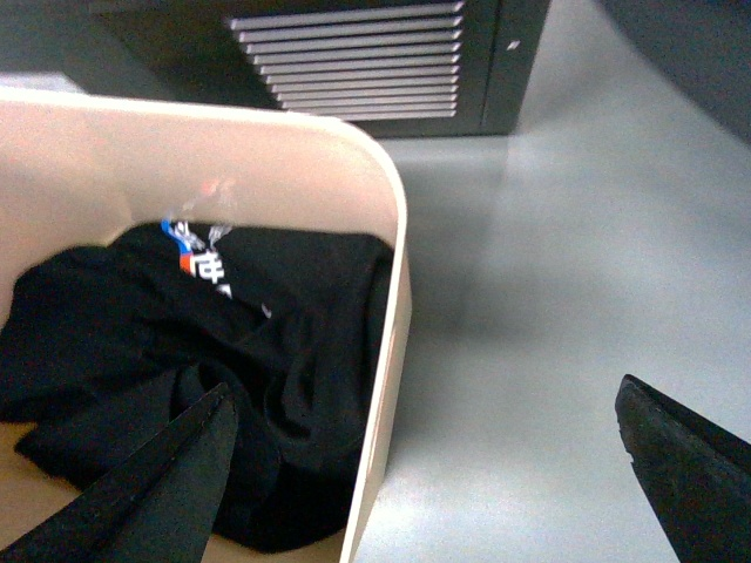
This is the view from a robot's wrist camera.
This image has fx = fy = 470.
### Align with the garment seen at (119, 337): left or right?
left

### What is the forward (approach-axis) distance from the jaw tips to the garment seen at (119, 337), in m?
0.234 m

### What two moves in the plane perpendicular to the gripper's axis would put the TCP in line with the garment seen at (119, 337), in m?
left 0.221 m, down 0.158 m

